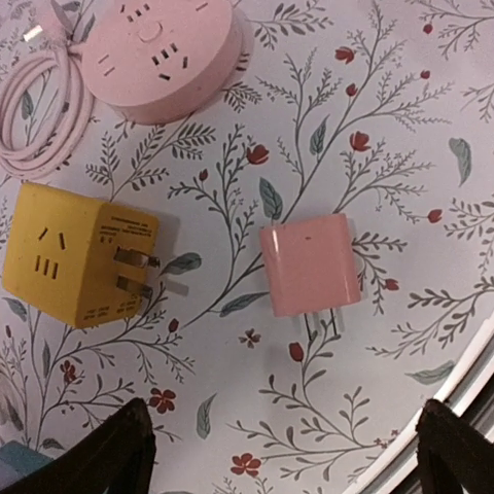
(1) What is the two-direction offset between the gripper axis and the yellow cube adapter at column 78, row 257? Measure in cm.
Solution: 8.9 centimetres to the left, then 2.4 centimetres up.
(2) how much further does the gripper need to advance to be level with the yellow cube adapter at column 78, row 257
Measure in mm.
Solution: Approx. 57 millimetres.
